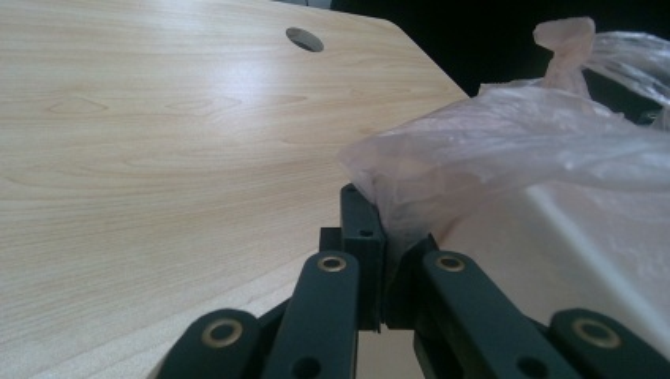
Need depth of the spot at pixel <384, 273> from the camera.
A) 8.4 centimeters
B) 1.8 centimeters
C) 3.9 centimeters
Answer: A)
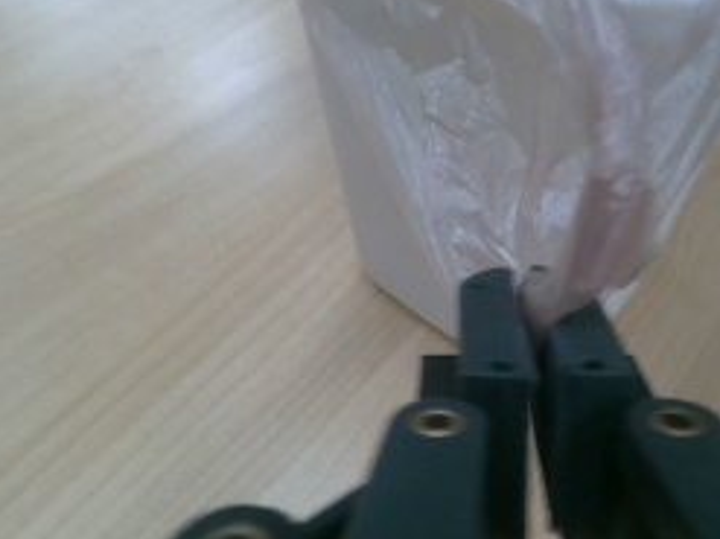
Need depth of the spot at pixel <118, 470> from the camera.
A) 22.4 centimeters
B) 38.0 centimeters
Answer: A)
